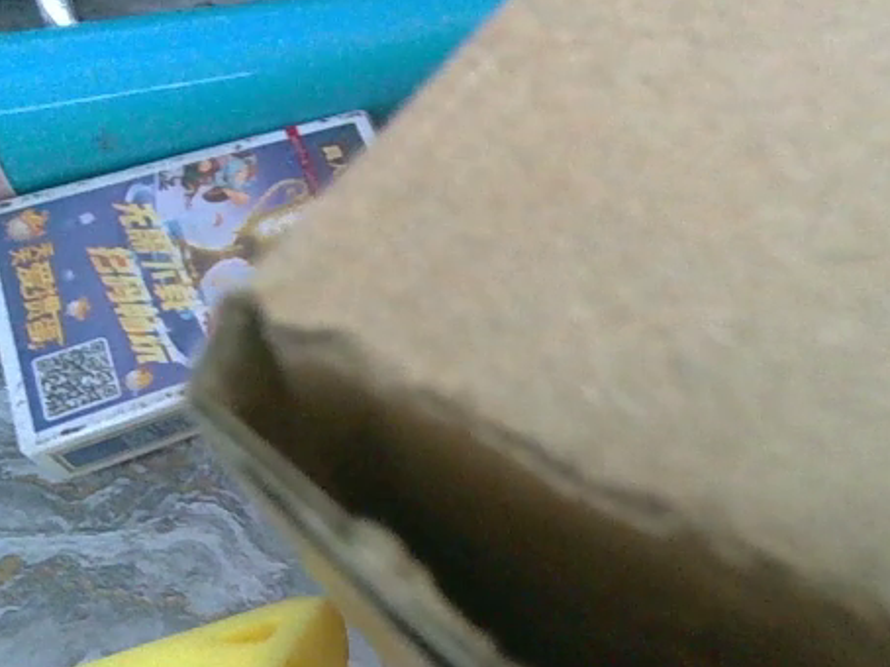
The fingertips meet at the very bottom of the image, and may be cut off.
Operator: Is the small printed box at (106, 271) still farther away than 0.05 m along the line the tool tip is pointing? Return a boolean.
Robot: true
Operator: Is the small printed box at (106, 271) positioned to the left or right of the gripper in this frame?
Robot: left
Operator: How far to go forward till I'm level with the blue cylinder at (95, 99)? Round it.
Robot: about 0.10 m
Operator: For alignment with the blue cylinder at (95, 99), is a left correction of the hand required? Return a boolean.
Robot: true
